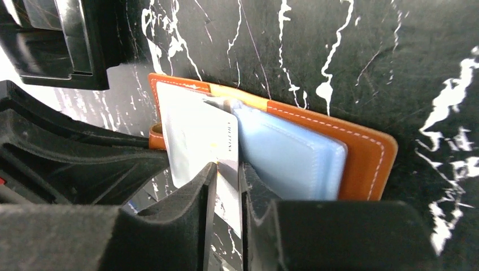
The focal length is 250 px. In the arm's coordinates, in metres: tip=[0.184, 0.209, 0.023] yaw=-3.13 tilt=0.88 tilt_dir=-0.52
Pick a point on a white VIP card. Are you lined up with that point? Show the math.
White VIP card: at (200, 127)
Spot straight below the gripper: (227, 166)
Error right in the picture: about -0.019 m
Error up in the picture: about 0.022 m
Picture right, in the arm's axes = (cos(yaw), sin(yaw)) = (cos(-3.13), sin(-3.13)) = (-1.000, -0.012)
Picture up, in the arm's axes = (-sin(yaw), cos(yaw)) = (0.012, -1.000)
Move = error right * picture right + error up * picture up = -0.019 * (-1.000, -0.012) + 0.022 * (0.012, -1.000) = (0.019, -0.022) m
New position = tip + move = (0.184, 0.209) + (0.019, -0.022) = (0.203, 0.187) m
Length of the move = sqrt(0.019^2 + (-0.022)^2) = 0.029 m
Lined up (within 0.02 m)? 0.029 >= 0.02, so no
